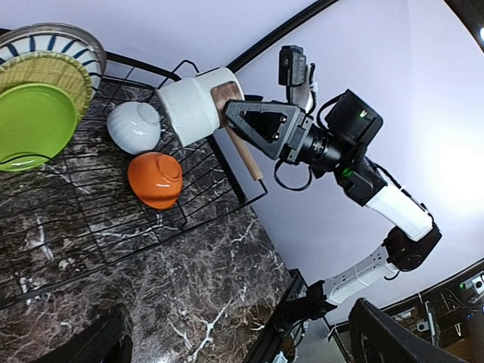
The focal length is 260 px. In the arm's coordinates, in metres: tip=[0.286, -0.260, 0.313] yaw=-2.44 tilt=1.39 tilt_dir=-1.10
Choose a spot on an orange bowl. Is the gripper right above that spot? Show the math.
Orange bowl: at (155, 173)
Where the gripper would land: (52, 346)
Error right in the image ≈ 0.040 m
Error up in the image ≈ 0.308 m
Image right, in the arm's axes = (cos(yaw), sin(yaw)) = (cos(-2.44), sin(-2.44)) = (-0.764, -0.645)
Image up, in the arm's axes = (-sin(yaw), cos(yaw)) = (0.645, -0.764)
Move = error right × image right + error up × image up = 0.040 × (-0.764, -0.645) + 0.308 × (0.645, -0.764) = (0.168, -0.261) m
New position = tip + move = (0.286, -0.260) + (0.168, -0.261) = (0.454, -0.521) m
Distance to move = √(0.168² + (-0.261)²) = 0.310 m
Lined up (within 0.02 m)? 0.310 ≥ 0.02, so no
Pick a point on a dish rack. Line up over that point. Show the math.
Dish rack: at (74, 221)
Where the gripper would land: (52, 346)
Error right in the image ≈ -0.035 m, ignoring height (the point only appears right of the landing spot because of the viewpoint)
Error up in the image ≈ 0.185 m
Image right, in the arm's axes = (cos(yaw), sin(yaw)) = (cos(-2.44), sin(-2.44)) = (-0.764, -0.645)
Image up, in the arm's axes = (-sin(yaw), cos(yaw)) = (0.645, -0.764)
Move = error right × image right + error up × image up = -0.035 × (-0.764, -0.645) + 0.185 × (0.645, -0.764) = (0.146, -0.119) m
New position = tip + move = (0.286, -0.260) + (0.146, -0.119) = (0.432, -0.379) m
Distance to move = √(0.146² + (-0.119)²) = 0.188 m
Already lined up (within 0.02 m)? 0.188 ≥ 0.02, so no
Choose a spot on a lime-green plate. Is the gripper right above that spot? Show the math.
Lime-green plate: at (38, 113)
Where the gripper would land: (52, 346)
Error right in the image ≈ -0.166 m
Error up in the image ≈ 0.222 m
Image right, in the arm's axes = (cos(yaw), sin(yaw)) = (cos(-2.44), sin(-2.44)) = (-0.764, -0.645)
Image up, in the arm's axes = (-sin(yaw), cos(yaw)) = (0.645, -0.764)
Move = error right × image right + error up × image up = -0.166 × (-0.764, -0.645) + 0.222 × (0.645, -0.764) = (0.270, -0.063) m
New position = tip + move = (0.286, -0.260) + (0.270, -0.063) = (0.556, -0.323) m
Distance to move = √(0.270² + (-0.063)²) = 0.277 m
Lined up (within 0.02 m)? 0.277 ≥ 0.02, so no
